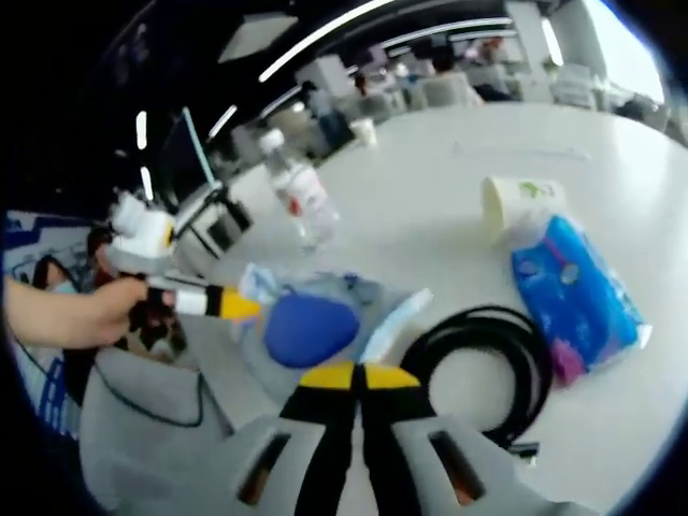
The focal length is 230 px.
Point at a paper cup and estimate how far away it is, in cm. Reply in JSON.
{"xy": [510, 199], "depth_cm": 16.0}
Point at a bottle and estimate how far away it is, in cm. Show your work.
Location: (297, 185)
Edges: (277, 197), (317, 177)
Size in the image = √((317 − 277)² + (197 − 177)²) = 45 px
True size ≈ 5.6 cm
Distance = focal length × true size ÷ size in the image = 230 × 5.6 ÷ 45 = 28.6 cm
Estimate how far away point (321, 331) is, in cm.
17.9
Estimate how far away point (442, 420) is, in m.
0.060
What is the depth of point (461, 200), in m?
0.278
